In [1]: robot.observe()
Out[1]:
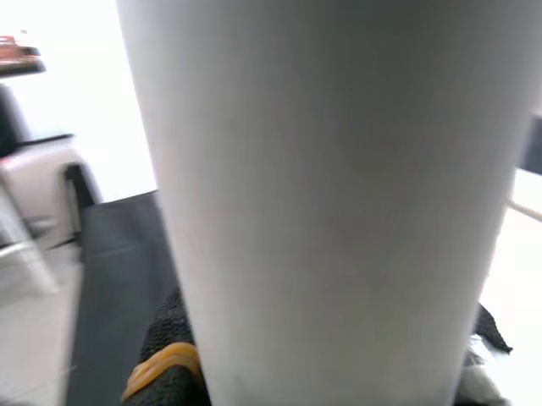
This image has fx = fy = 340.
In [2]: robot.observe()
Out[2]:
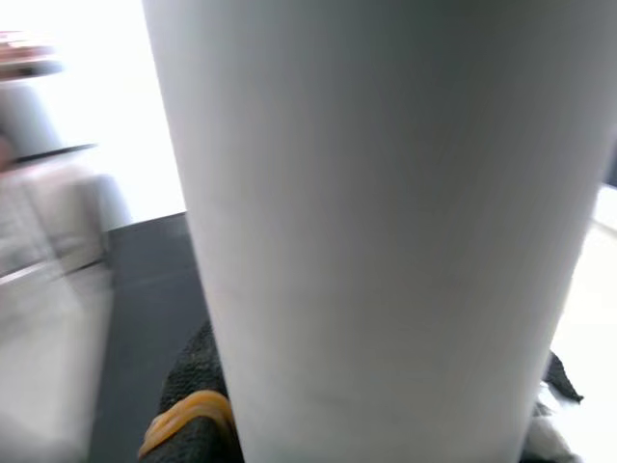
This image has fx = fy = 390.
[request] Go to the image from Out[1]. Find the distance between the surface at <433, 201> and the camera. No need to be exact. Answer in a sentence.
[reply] Measured from the camera, the surface at <433, 201> is 2 inches away.
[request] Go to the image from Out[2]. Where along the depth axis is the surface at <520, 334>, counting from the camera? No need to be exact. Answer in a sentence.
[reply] The z-distance from the camera to the surface at <520, 334> is 2 inches.
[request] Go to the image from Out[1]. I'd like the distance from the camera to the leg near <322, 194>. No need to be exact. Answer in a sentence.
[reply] The leg near <322, 194> appears at a camera distance of 2 inches.
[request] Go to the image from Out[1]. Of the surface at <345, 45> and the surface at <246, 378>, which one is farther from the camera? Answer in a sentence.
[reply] Of the two, the surface at <246, 378> and the surface at <345, 45>, the farther is the surface at <246, 378>.
